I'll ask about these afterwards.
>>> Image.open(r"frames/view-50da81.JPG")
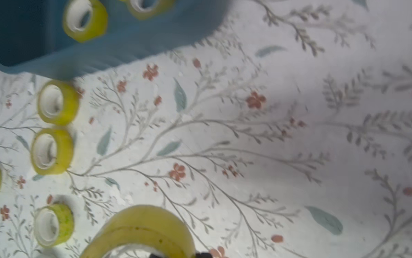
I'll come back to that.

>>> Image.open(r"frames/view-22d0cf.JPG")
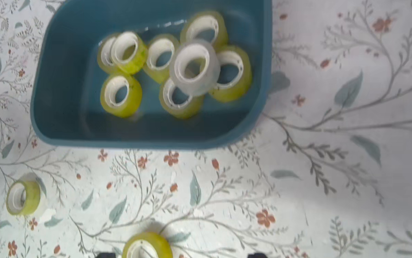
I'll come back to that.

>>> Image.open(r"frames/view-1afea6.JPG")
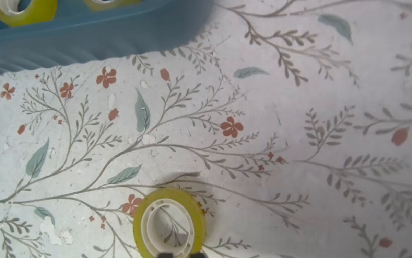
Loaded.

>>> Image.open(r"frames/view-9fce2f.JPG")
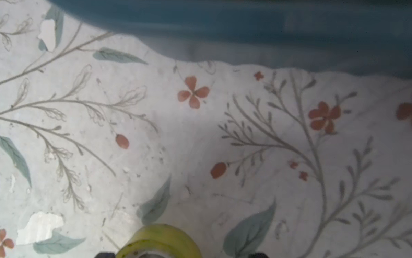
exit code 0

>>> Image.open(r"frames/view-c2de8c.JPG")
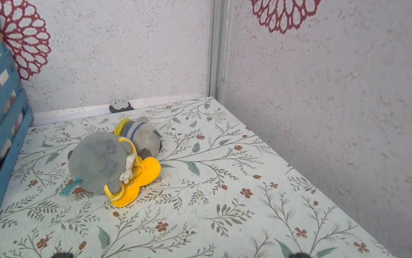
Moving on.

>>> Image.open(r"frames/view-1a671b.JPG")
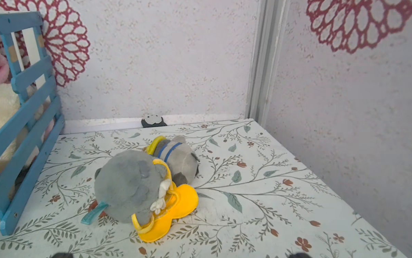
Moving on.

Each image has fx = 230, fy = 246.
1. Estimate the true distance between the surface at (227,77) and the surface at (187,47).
around 4.8 inches
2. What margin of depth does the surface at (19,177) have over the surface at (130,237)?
around 1.6 inches
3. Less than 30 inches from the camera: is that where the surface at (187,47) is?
yes
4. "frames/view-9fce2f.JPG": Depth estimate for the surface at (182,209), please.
around 4.4 inches
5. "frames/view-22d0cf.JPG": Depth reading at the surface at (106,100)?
around 10.4 inches
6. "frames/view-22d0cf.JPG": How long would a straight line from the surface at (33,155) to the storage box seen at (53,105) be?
around 4.3 inches
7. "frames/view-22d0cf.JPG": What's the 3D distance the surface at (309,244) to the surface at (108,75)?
around 11.0 inches
